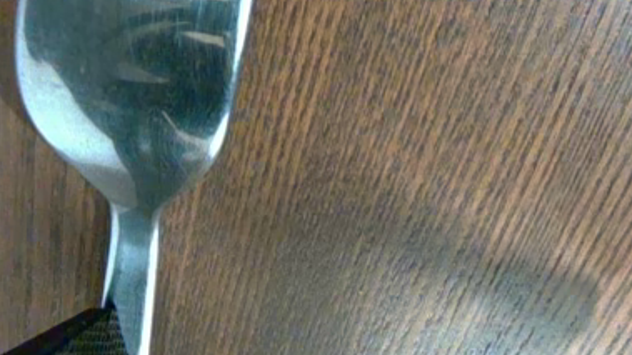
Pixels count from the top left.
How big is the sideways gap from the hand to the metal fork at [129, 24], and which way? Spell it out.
four centimetres to the left
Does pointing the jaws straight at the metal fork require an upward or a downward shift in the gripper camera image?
up
